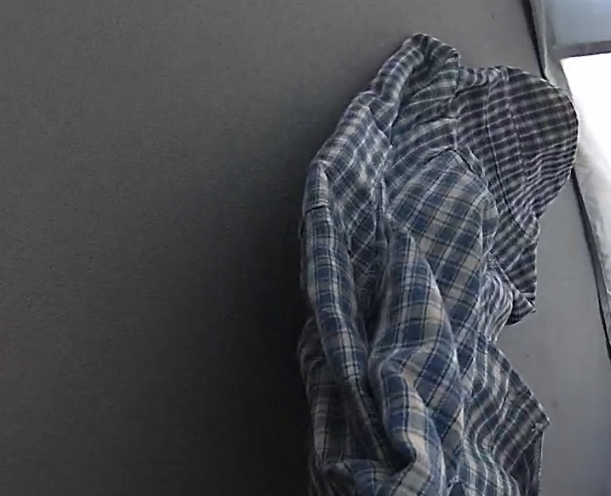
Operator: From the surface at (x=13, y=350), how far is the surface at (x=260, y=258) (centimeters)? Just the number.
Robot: 14.1
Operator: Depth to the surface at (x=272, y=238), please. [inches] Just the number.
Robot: 13.5
